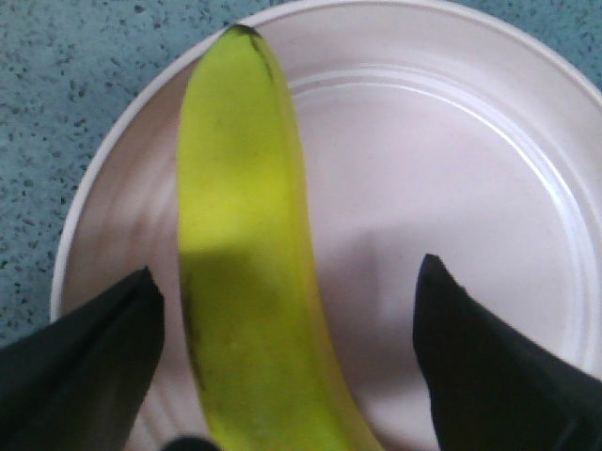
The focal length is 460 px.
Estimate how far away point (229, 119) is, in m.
0.122
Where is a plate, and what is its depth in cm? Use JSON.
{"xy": [452, 133], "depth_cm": 16.2}
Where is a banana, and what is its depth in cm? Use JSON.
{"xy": [273, 389], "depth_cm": 11.5}
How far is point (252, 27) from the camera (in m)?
0.144
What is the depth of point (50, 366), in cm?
7.1
